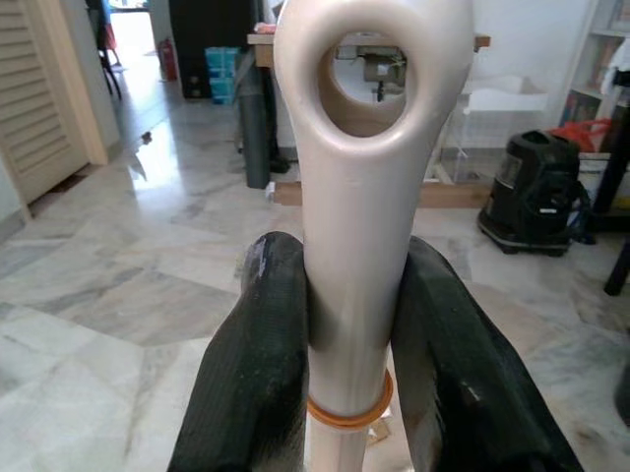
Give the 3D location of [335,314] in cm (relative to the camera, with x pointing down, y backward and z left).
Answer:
(1.6, -8.0, -0.4)

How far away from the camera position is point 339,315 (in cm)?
8.0

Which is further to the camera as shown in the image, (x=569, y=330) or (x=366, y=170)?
(x=569, y=330)

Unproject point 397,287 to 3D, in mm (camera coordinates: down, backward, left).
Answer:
(11, -85, -17)

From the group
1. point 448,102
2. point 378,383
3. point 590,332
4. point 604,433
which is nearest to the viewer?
point 448,102

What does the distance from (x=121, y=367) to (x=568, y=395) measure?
3.632 feet

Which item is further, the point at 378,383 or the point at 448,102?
the point at 378,383

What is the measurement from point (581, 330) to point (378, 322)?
1.321 metres

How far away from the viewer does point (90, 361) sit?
105.5 centimetres

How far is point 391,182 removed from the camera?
0.215 ft

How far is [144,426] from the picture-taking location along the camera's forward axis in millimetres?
903

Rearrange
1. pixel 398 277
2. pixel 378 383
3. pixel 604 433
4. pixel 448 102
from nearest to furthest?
1. pixel 448 102
2. pixel 398 277
3. pixel 378 383
4. pixel 604 433

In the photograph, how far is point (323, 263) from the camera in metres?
0.075

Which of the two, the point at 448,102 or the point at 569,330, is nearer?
the point at 448,102

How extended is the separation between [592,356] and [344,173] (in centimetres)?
127.8

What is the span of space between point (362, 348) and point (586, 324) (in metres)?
1.353

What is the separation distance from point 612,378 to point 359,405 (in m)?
1.199

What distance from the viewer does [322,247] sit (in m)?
0.074

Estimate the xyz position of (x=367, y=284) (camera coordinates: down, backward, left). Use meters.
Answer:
(0.010, -0.077, -0.010)

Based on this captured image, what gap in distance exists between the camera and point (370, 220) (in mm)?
69

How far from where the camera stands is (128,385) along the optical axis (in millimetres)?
990

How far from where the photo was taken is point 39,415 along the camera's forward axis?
3.048 feet

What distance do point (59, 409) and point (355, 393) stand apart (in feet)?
3.612
